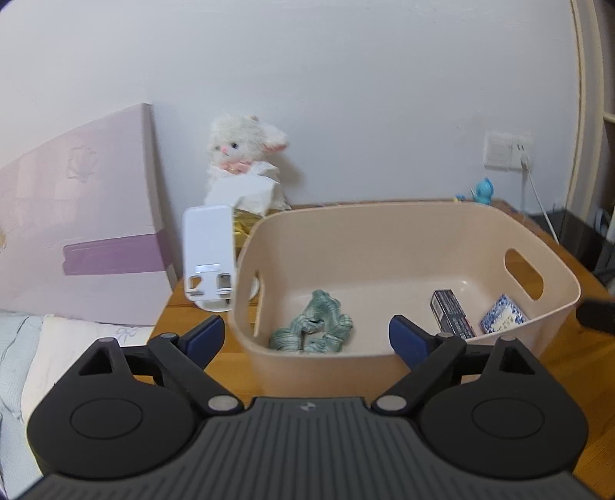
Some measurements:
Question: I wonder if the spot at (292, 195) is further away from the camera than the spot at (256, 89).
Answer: yep

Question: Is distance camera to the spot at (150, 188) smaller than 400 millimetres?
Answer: nope

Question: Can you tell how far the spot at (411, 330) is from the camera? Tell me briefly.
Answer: About 121 millimetres.

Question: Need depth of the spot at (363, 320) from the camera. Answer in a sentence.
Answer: I'd estimate 331 millimetres.

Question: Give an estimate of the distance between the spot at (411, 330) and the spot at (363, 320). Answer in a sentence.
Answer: The distance is about 216 millimetres.

